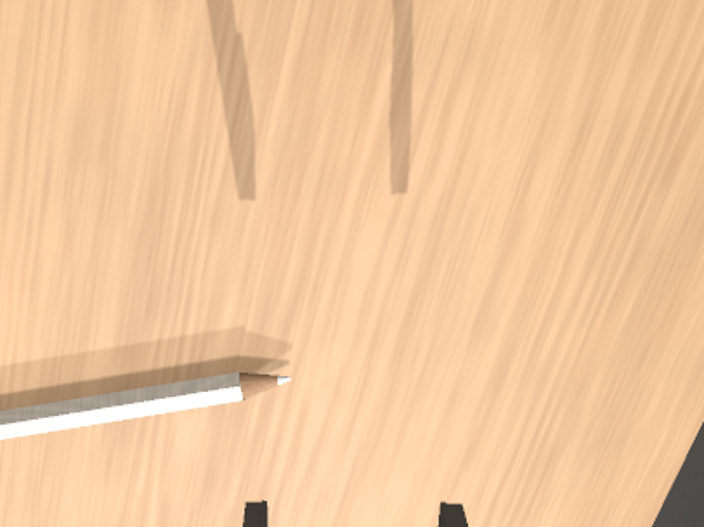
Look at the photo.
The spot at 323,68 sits 230 mm from the camera.
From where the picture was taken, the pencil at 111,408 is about 250 mm away.
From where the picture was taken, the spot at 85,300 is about 247 mm away.
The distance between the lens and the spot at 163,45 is 224 mm.
